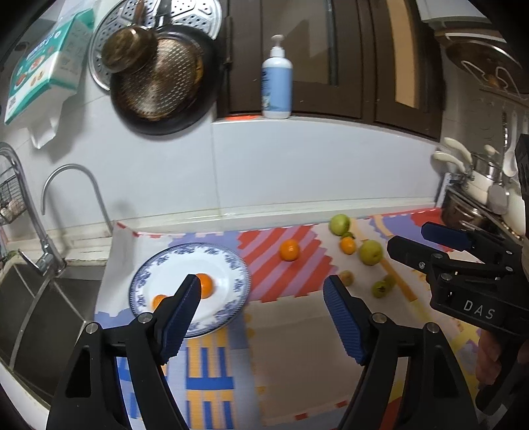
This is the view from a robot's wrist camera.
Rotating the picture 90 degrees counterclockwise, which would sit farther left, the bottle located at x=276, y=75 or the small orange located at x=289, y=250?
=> the bottle
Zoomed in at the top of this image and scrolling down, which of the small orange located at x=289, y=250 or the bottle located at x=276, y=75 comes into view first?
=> the bottle
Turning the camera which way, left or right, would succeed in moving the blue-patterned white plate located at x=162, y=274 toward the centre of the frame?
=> left
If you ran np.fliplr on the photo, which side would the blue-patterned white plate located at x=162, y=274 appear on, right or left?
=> right
